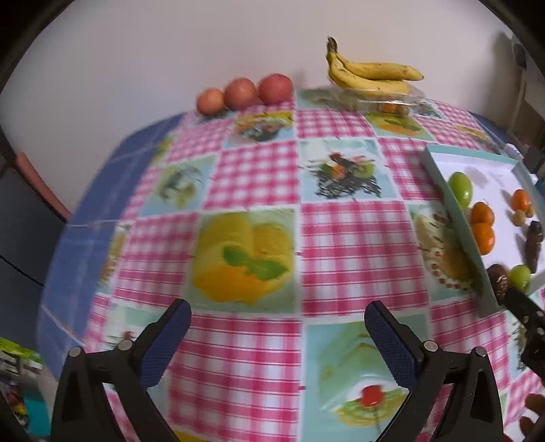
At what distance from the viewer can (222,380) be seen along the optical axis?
147mm

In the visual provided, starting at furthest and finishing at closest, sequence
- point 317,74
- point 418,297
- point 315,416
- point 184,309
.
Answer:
point 317,74 → point 418,297 → point 315,416 → point 184,309

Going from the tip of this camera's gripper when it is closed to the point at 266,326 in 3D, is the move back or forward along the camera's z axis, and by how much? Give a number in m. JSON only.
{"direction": "forward", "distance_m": 0.039}

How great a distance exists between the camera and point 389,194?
0.218 metres

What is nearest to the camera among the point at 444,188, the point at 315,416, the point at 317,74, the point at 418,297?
the point at 315,416

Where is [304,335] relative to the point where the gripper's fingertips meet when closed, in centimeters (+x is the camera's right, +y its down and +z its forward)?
(2.4, 4.5, 3.0)

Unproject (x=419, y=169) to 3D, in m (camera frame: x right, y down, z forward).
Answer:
(0.201, -0.097, 0.230)

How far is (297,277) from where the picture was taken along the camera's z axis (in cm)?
18.9

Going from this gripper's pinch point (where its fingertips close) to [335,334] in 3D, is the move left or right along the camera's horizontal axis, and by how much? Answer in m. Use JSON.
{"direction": "right", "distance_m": 0.050}

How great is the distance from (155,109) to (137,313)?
0.575 metres

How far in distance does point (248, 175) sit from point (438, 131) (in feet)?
1.182

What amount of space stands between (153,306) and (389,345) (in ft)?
0.728

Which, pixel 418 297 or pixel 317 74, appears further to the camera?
pixel 317 74

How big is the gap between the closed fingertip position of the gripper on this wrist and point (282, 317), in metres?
0.053

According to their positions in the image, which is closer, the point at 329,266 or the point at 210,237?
the point at 329,266

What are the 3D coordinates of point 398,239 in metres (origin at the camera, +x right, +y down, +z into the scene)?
(0.126, 0.000, 0.189)

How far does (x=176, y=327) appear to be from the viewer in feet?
0.276

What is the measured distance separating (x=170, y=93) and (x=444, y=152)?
0.642 meters

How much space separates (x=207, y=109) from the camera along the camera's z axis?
1.283 feet

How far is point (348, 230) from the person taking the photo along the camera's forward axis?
20.4 centimetres

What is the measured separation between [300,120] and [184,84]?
1.184 ft

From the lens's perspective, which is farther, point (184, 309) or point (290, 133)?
point (290, 133)

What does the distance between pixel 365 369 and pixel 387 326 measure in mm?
90

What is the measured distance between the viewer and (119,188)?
336 millimetres

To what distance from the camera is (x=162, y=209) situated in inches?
10.56

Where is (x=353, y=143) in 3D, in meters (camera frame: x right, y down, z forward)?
(0.113, -0.140, 0.269)

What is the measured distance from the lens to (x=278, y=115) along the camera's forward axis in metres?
0.344
